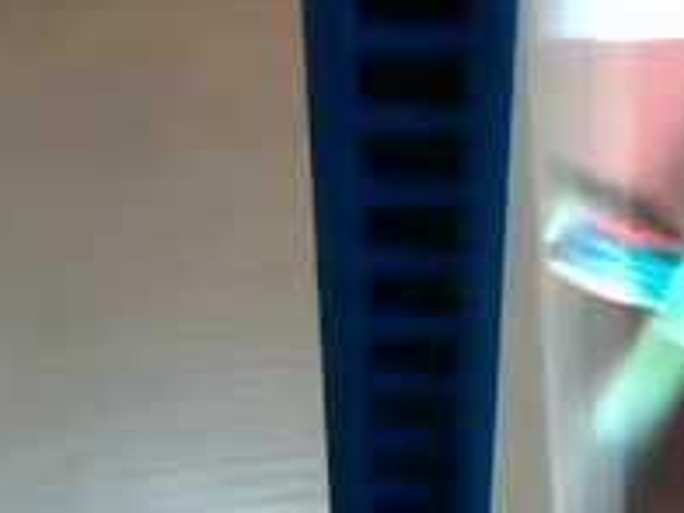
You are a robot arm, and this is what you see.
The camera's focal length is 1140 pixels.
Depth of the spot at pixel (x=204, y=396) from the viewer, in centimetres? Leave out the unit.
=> 29.4
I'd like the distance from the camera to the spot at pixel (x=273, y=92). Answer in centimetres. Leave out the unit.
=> 29.2
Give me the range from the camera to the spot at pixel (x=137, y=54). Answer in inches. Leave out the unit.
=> 11.1
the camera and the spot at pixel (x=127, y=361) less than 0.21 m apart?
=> No.
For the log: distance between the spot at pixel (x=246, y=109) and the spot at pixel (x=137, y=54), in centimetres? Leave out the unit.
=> 3.0
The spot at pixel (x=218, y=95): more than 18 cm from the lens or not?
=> Yes.
